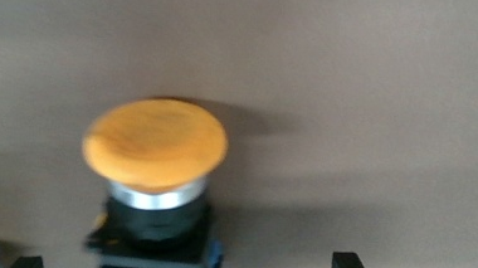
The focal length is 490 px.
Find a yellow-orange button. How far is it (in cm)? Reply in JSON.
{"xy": [151, 145], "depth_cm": 13.0}
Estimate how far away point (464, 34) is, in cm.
13.4
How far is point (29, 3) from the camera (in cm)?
14.4
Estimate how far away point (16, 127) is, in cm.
16.2
